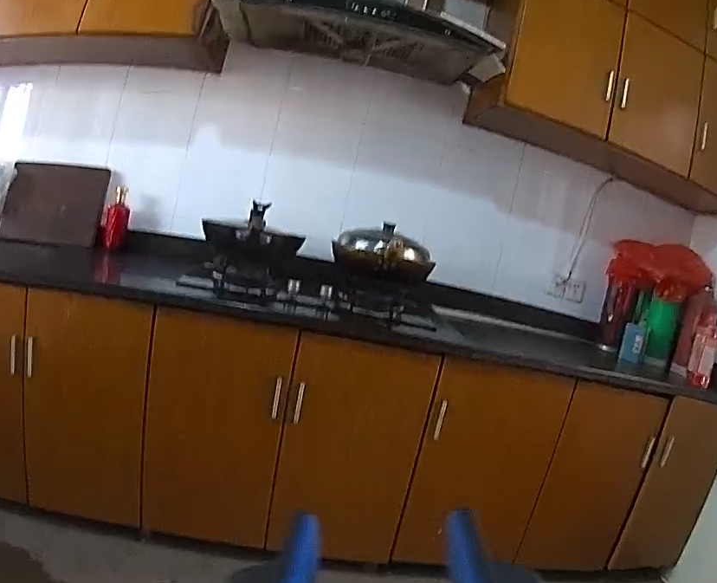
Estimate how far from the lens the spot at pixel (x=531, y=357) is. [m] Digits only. 1.44
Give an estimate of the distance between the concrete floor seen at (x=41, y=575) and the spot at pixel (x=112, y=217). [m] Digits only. 1.19
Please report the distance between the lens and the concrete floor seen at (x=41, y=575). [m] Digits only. 1.12
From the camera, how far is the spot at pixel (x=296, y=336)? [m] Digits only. 1.35
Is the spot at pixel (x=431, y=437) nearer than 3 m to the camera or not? Yep
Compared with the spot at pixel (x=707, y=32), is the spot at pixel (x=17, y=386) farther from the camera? Nope
